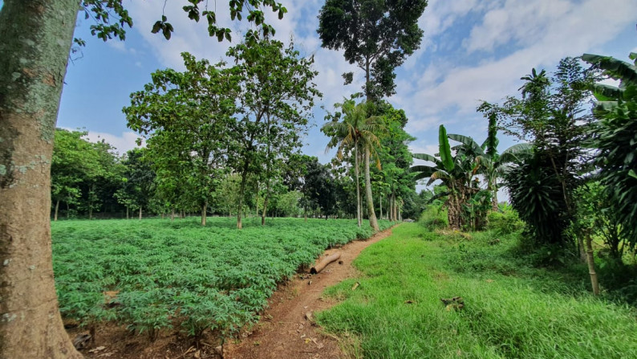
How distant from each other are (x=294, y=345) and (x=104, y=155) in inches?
1520

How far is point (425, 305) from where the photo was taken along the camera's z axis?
353cm

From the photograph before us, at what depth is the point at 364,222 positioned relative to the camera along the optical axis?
2103 centimetres

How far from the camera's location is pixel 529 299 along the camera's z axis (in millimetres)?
3373

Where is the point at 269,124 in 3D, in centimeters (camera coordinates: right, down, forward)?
(-276, -310, 1302)

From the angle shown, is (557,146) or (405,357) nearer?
(405,357)

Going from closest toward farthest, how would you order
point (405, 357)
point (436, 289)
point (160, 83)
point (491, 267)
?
point (405, 357) < point (436, 289) < point (491, 267) < point (160, 83)

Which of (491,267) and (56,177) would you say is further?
(56,177)

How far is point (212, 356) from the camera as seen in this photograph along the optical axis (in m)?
2.73

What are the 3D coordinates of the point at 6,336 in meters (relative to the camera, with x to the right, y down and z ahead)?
(-2.03, 1.02, 1.51)

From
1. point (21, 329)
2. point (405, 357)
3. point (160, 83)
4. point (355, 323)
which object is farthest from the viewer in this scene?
point (160, 83)

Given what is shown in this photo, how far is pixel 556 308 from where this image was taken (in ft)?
9.77

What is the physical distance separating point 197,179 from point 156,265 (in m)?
8.25

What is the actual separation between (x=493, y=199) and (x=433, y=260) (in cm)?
820

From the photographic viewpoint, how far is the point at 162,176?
12.4m

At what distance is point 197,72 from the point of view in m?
12.5

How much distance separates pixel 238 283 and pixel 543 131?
683cm

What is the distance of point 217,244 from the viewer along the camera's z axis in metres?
6.39

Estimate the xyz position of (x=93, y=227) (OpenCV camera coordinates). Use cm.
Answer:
(-1098, 235, 1134)

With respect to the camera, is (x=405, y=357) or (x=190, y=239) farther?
(x=190, y=239)

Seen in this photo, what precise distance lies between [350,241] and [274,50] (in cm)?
1051

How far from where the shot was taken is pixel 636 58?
19.8 ft

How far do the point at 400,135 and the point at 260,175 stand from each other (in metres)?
16.1
